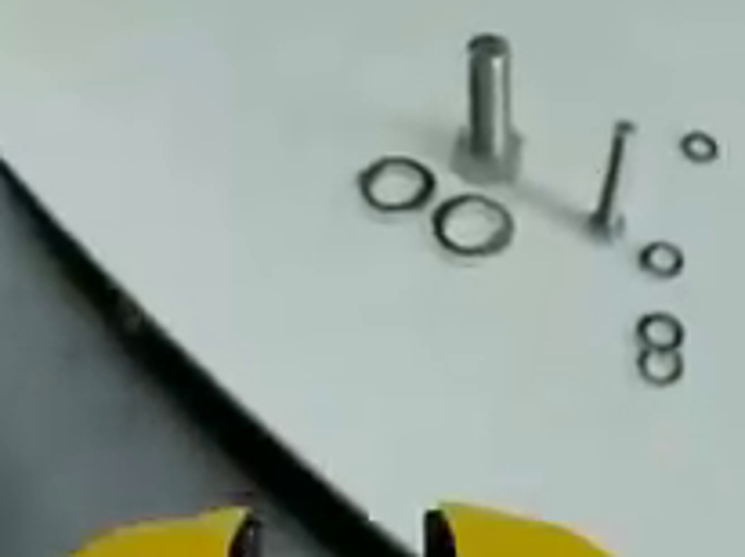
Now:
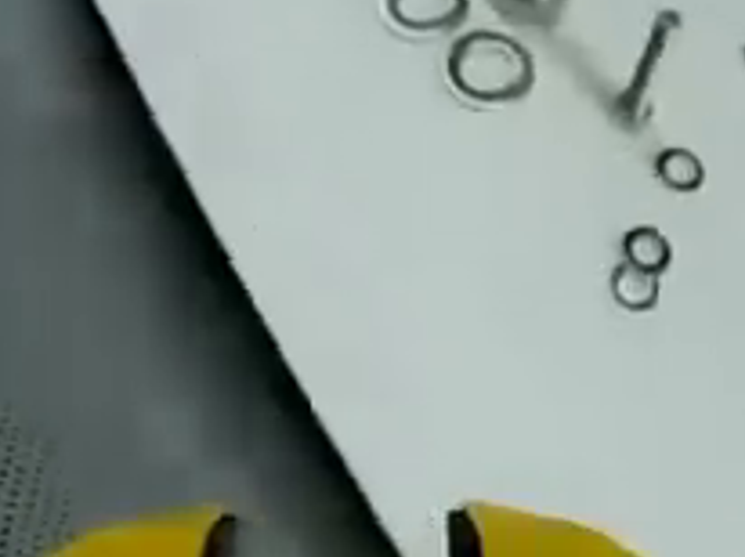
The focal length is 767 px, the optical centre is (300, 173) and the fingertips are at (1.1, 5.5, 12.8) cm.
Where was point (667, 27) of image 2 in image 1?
[623, 136]
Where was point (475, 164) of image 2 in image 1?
[481, 311]
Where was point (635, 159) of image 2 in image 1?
[621, 262]
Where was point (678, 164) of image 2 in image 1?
[660, 256]
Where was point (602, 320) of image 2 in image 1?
[633, 402]
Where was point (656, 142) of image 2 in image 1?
[635, 244]
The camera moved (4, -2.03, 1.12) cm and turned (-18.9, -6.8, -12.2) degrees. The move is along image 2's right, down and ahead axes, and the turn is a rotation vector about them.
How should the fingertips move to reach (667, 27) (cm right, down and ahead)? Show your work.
Match in image 1: (623, 136)
Lens distortion: too large to triangulate
Estimated depth ~ 22.4 cm
Right of the camera ~ 11.8 cm
Down from the camera ~ -4.7 cm
Offset = (right, down, depth) - fingertips = (11.8, -4.7, 22.4) - (1.1, 5.5, 12.8) = (10.7, -10.2, 9.6) cm
Is that point where the fingertips would close? no
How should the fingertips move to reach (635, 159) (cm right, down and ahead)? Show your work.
Match in image 1: (621, 262)
Lens distortion: large, but it has little effect on this depth
With the camera's turn undone = (621, 262) rotated by (18.9, 6.8, 12.2) degrees = (734, 87)
Disparity in x = 734 - 635 = 99 px
Pixels from centre = 734 - 300 = 434 px
Depth = (focal length * move right - pixels from centre * move ahead) / disparity = (767 * 4 - 434 * 1.12) / 99 = (3068 - 486.08) / 99 = 2581.92 / 99 = 26.1 cm
Right of the camera ~ 12.2 cm
Down from the camera ~ -0.5 cm
Offset = (right, down, depth) - fingertips = (12.2, -0.5, 26.1) - (1.1, 5.5, 12.8) = (11.1, -6.0, 13.3) cm
Is that point where the fingertips would close? no
